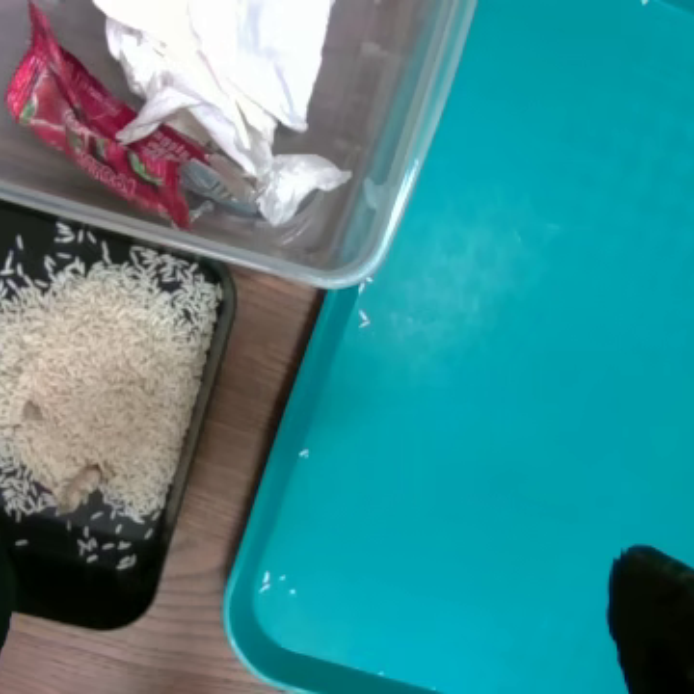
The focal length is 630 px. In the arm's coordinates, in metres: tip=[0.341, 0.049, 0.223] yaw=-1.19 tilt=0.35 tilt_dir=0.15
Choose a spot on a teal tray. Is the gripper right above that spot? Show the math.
Teal tray: at (529, 427)
Spot straight below the gripper: (276, 364)
Gap right in the image ≈ 0.135 m
Gap up in the image ≈ -0.034 m
Image right, in the arm's axes = (cos(yaw), sin(yaw)) = (cos(-1.19), sin(-1.19)) = (0.372, -0.928)
Image up, in the arm's axes = (-sin(yaw), cos(yaw)) = (0.928, 0.372)
Move = gap right · image right + gap up · image up = 0.135 · (0.372, -0.928) + (-0.034) · (0.928, 0.372) = (0.019, -0.138) m
Target = tip + move = (0.341, 0.049) + (0.019, -0.138) = (0.360, -0.089) m
Length of the move = √(0.019² + (-0.138)²) = 0.139 m
Lined up (within 0.02 m)? 0.139 ≥ 0.02, so no
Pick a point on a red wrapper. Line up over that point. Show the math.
Red wrapper: at (62, 103)
Spot straight below the gripper: (276, 364)
Gap right in the image ≈ -0.088 m
Gap up in the image ≈ 0.113 m
Image right, in the arm's axes = (cos(yaw), sin(yaw)) = (cos(-1.19), sin(-1.19)) = (0.372, -0.928)
Image up, in the arm's axes = (-sin(yaw), cos(yaw)) = (0.928, 0.372)
Move = gap right · image right + gap up · image up = -0.088 · (0.372, -0.928) + 0.113 · (0.928, 0.372) = (0.072, 0.124) m
Target = tip + move = (0.341, 0.049) + (0.072, 0.124) = (0.413, 0.173) m
Length of the move = √(0.072² + 0.124²) = 0.143 m
Lined up to begin with (within 0.02 m)? 0.143 ≥ 0.02, so no
